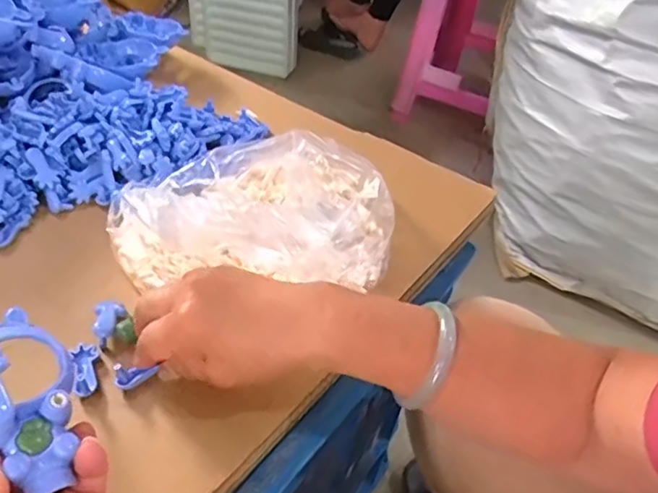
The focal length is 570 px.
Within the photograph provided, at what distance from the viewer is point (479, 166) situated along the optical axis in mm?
1407

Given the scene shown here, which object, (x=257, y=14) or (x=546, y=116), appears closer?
(x=546, y=116)

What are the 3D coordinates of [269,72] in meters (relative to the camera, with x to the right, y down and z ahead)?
(-0.177, -0.516, 1.696)

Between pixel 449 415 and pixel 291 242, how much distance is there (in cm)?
17.4

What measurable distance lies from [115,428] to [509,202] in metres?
0.91

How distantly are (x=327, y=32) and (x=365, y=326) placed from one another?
1578 mm

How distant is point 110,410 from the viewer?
35.6 cm

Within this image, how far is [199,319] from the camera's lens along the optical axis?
1.037 ft

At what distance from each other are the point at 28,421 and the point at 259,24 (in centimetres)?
148.7

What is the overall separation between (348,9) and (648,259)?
116.8cm

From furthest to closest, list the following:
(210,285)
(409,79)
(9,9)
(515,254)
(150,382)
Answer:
(409,79) > (515,254) > (9,9) > (150,382) > (210,285)

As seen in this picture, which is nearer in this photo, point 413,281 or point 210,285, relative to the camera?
point 210,285

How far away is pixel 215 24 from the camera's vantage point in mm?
1659

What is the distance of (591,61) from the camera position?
2.697 feet

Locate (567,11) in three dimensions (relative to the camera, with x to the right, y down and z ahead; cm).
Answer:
(36.0, -35.5, 86.4)

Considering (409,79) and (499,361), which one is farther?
(409,79)

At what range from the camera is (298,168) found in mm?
477

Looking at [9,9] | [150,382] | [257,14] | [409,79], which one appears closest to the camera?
[150,382]

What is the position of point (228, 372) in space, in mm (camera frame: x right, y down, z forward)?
(-58, 72, 328)

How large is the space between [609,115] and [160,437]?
77.4 cm

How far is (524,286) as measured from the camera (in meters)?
1.09

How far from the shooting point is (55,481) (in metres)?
0.27

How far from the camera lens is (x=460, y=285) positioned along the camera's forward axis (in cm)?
116.2
